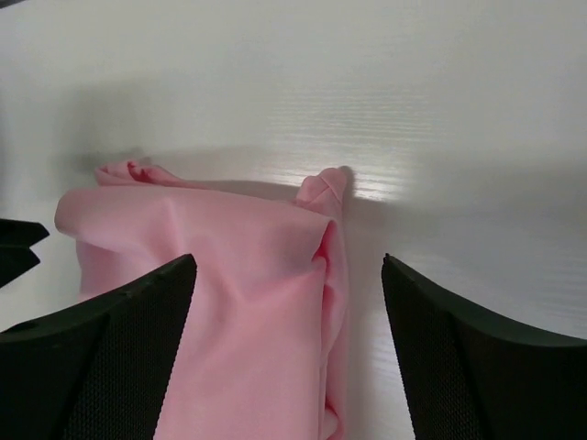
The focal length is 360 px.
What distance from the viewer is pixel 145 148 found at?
281 mm

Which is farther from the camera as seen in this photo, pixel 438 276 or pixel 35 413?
pixel 438 276

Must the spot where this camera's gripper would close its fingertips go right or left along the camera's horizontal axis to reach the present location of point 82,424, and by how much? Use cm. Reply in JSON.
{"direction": "left", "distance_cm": 4.1}

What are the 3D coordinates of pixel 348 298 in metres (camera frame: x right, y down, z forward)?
(0.025, 0.044, 0.196)

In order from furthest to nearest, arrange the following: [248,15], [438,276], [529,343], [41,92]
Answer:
[41,92]
[248,15]
[438,276]
[529,343]

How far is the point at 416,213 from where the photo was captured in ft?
0.629

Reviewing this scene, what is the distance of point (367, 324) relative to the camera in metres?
0.213

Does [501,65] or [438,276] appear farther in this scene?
[438,276]

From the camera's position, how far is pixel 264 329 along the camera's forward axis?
0.199 metres

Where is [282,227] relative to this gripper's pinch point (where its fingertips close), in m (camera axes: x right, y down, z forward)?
(-0.004, -0.014, 0.031)

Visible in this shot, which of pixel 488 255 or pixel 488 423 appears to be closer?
pixel 488 423

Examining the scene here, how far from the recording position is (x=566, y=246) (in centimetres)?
16.3

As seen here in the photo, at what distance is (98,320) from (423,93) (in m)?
0.172

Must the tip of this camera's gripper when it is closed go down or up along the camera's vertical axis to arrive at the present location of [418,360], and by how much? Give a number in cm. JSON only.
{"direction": "down", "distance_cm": 2.3}

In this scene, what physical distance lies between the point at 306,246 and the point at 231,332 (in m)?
0.076

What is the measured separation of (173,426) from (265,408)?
0.271 feet

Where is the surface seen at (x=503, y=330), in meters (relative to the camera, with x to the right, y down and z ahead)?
(0.042, 0.024, 0.075)

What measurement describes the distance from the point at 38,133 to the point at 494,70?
1.288ft

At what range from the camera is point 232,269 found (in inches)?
7.74

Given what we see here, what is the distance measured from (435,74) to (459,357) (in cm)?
14.7

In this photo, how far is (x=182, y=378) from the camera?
23.1cm

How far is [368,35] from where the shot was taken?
191 millimetres

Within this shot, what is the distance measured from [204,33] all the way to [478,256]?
22.0 cm

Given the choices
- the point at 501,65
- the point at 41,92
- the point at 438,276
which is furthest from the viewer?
the point at 41,92

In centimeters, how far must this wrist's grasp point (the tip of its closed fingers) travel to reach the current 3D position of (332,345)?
6.9

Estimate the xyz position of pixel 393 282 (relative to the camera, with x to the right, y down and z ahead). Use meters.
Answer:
(0.034, 0.024, 0.134)

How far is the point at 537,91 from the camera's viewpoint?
0.160m
